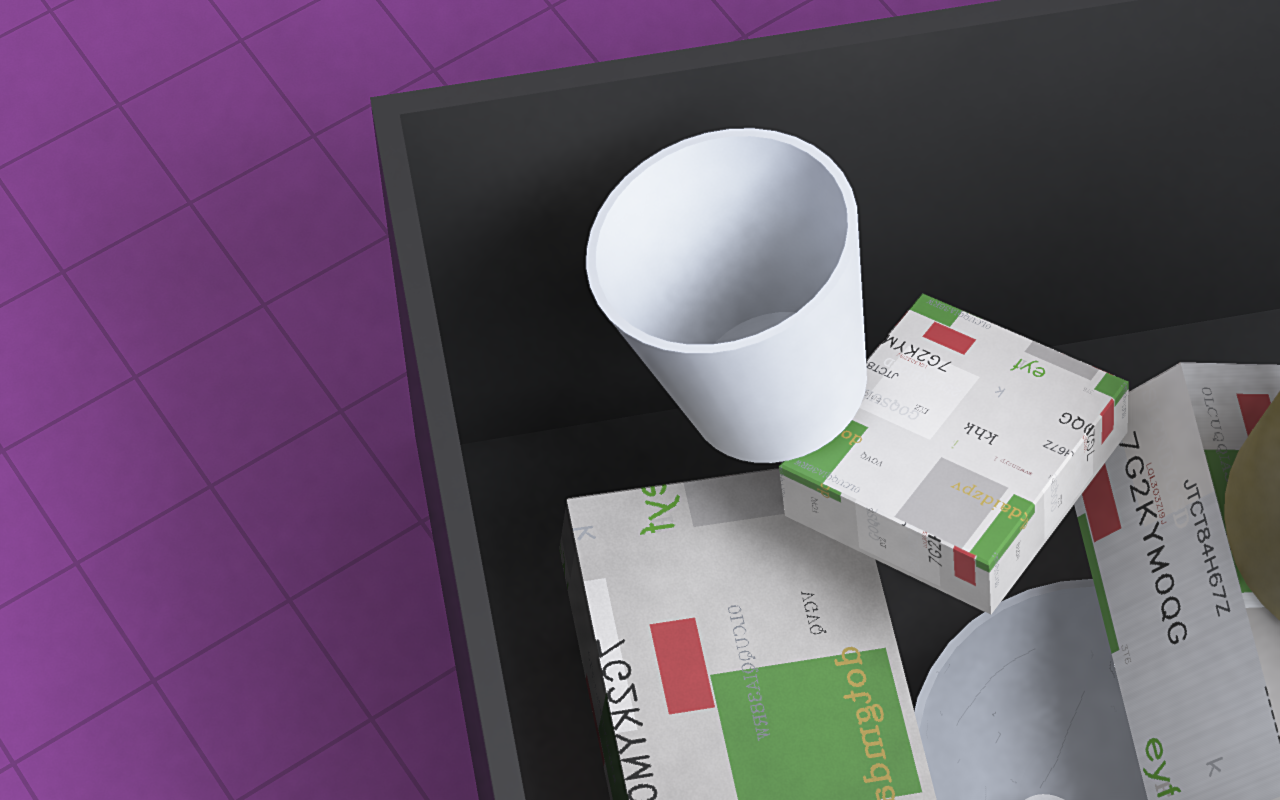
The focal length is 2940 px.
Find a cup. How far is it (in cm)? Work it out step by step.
Pixel: (735, 276)
Opposite edges: (715, 132), (734, 457)
Apparent size = sqrt((734 - 715)^2 + (457 - 132)^2) = 326 px
Real size: about 10.3 cm
Distance = focal length * real size / apparent size = 2940 * 10.3 / 326 = 92.9 cm
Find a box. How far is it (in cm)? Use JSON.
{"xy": [960, 452], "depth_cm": 92.8}
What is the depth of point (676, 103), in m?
0.938
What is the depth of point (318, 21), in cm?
120.5
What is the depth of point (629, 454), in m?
1.103
